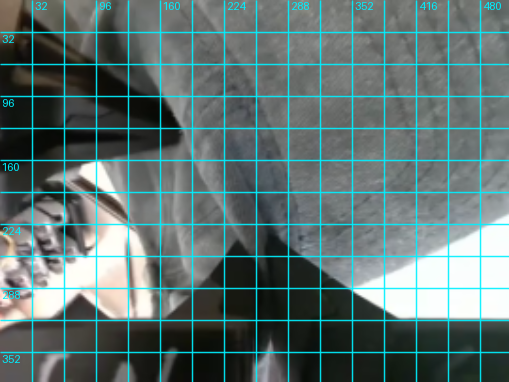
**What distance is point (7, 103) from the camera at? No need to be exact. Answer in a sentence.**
The camera is 11cm from point (7, 103).

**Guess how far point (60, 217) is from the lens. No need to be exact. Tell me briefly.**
287cm or so.

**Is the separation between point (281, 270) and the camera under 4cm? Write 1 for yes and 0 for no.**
0

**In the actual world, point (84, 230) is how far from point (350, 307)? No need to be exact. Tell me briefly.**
~359cm

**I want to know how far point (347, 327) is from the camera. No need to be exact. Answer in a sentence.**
I'd say 5cm.

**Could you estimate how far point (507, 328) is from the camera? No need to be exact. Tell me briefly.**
Looks like 4cm.

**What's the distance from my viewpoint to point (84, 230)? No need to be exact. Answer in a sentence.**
It's roughly 322cm from the lens.

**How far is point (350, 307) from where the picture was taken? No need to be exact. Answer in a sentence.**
It's roughly 6cm from the lens.

